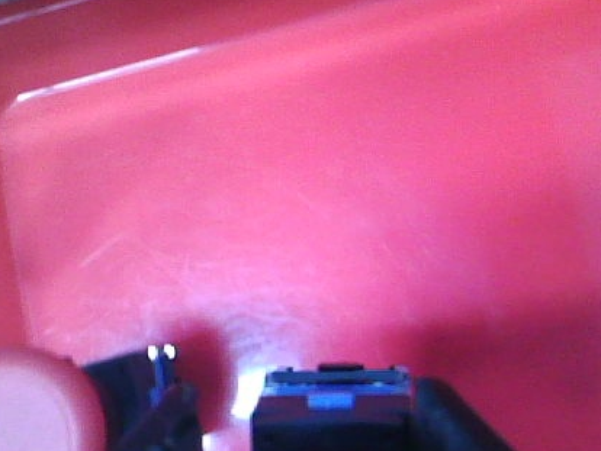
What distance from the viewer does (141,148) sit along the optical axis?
234 mm

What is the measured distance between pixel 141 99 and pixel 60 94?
27 millimetres

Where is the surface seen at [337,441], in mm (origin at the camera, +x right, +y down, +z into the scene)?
(6, 33, 108)

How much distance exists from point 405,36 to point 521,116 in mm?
45

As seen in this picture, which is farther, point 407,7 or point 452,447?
point 407,7

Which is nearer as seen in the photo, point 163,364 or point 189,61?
point 163,364

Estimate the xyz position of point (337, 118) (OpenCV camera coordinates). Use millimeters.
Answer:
(12, -34, 230)

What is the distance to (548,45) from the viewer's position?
229mm

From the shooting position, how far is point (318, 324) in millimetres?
219

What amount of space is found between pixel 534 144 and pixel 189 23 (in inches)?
4.47

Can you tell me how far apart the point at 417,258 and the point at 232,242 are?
58 mm

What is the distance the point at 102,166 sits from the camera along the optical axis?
0.23 m

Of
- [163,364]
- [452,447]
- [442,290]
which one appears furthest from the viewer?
[442,290]

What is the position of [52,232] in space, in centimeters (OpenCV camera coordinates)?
(-8.0, 0.2, 23.2)

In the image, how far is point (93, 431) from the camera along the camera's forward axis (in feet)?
0.47

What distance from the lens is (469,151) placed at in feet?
0.74

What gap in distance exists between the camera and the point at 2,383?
0.477 feet

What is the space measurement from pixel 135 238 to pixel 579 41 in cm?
15.4

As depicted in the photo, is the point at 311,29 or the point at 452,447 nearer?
the point at 452,447

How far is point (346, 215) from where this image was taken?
0.735 ft

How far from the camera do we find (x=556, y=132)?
0.734 ft

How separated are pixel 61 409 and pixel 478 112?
15.1cm

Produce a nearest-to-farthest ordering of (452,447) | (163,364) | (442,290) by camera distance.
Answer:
(452,447)
(163,364)
(442,290)
